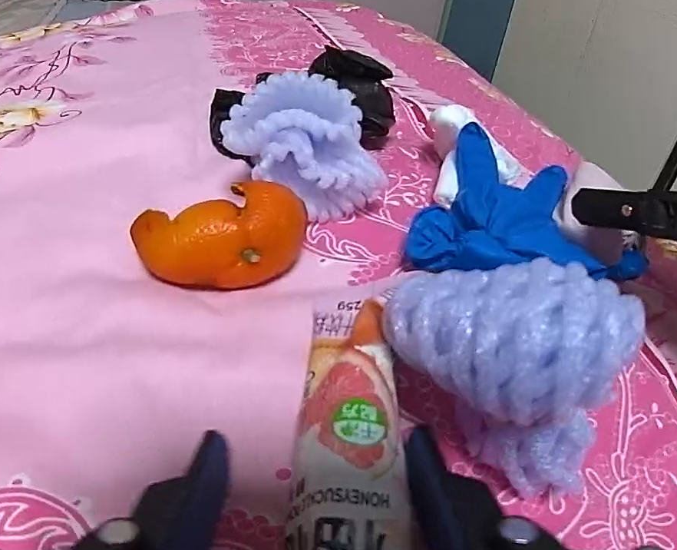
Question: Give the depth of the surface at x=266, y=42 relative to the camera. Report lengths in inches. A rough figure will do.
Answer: around 17 in

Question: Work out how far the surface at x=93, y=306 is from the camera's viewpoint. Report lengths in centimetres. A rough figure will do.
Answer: around 16 cm

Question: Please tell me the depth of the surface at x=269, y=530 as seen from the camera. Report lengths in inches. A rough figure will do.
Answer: around 4 in

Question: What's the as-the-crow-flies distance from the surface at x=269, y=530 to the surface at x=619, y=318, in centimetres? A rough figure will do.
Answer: around 10 cm

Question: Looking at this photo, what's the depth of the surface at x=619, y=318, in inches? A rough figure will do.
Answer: around 3 in

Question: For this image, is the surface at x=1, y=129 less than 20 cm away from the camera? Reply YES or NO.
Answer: NO

